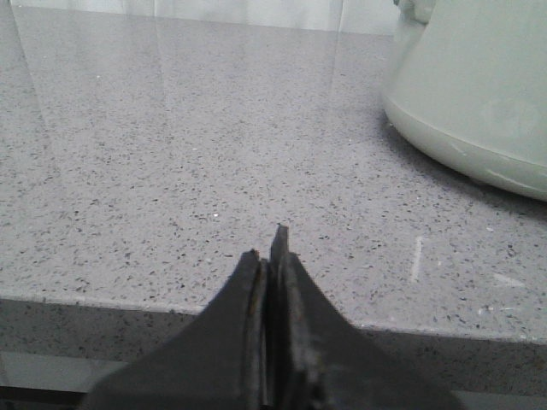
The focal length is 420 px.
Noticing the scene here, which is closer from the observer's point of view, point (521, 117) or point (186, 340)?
point (186, 340)

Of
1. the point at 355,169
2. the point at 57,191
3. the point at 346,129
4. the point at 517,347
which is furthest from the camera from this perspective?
the point at 346,129

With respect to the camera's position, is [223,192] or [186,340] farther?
[223,192]

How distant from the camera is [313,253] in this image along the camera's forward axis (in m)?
0.218

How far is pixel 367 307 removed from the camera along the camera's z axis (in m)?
0.188

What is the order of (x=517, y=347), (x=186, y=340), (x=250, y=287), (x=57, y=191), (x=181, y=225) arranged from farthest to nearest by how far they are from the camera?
(x=57, y=191) → (x=181, y=225) → (x=517, y=347) → (x=250, y=287) → (x=186, y=340)

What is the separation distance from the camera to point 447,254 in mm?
224

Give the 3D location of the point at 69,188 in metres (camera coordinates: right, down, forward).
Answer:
(-0.124, 0.001, 0.256)

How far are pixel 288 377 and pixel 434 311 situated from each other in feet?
0.440

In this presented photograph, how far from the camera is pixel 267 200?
259 millimetres

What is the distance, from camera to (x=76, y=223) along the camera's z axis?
22.7cm

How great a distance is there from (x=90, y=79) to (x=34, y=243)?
26.7 centimetres

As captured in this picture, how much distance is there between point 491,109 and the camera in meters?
0.245

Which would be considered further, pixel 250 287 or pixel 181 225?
pixel 181 225

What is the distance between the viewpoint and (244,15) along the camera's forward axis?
738mm

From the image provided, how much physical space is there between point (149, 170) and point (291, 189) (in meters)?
0.096

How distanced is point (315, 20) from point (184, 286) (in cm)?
64.4

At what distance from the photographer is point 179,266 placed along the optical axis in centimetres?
20.3

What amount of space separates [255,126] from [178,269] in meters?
0.182

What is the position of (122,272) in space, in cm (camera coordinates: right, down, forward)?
(-7.1, 4.0, 19.7)

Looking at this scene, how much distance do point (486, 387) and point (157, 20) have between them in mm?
712

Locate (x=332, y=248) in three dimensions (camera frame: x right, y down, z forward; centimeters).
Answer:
(3.1, 3.3, 22.2)

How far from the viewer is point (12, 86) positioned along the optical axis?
15.69 inches
